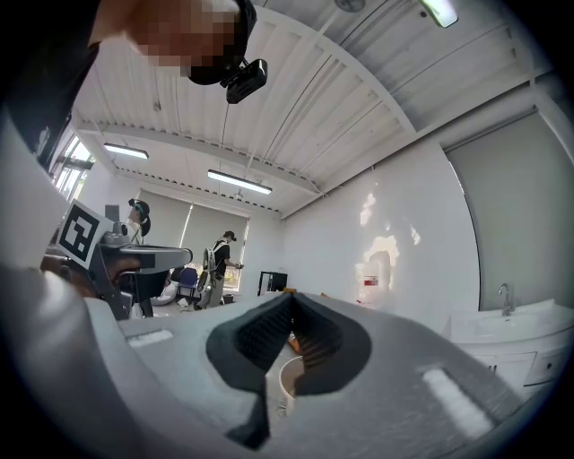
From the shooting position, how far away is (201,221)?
3405 millimetres

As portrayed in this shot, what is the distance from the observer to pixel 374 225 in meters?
1.652

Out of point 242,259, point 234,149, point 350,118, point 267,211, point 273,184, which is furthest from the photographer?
point 267,211

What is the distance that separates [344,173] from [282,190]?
146.0 centimetres

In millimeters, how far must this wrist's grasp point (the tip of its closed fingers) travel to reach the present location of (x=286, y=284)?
3537

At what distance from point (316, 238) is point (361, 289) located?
150.9 centimetres

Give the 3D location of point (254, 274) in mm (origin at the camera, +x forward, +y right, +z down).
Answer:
(3587, -1036, 1413)

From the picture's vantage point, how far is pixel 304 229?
3.213m

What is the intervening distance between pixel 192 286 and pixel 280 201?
308.0 cm

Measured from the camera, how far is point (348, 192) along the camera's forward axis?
221.5cm

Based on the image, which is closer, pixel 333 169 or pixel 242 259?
pixel 333 169

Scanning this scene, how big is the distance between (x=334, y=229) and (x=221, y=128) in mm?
2411

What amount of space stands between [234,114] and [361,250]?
2.491 m

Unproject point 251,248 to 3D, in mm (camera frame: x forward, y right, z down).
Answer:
(3751, -1136, 697)

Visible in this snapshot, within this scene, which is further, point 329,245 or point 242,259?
point 242,259

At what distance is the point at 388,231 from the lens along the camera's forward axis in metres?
1.450

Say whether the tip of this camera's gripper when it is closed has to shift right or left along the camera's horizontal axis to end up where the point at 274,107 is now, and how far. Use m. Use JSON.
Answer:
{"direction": "left", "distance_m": 0.185}

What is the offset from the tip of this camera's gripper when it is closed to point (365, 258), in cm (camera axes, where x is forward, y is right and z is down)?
(155.1, 100.6, 40.7)

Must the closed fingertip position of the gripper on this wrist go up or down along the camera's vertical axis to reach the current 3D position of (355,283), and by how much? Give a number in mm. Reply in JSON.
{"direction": "down", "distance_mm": 769}

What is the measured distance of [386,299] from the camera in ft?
4.102

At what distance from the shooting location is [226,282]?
3363 millimetres

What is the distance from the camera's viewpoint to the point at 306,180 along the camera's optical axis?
263.4 centimetres

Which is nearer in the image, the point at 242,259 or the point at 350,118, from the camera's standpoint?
the point at 350,118

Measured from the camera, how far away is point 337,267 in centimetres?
204.5

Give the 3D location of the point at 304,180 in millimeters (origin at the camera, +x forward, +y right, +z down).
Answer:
(2609, 265, -875)

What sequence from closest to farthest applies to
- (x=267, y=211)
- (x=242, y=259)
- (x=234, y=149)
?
(x=234, y=149)
(x=242, y=259)
(x=267, y=211)

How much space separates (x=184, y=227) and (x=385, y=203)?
4.481 meters
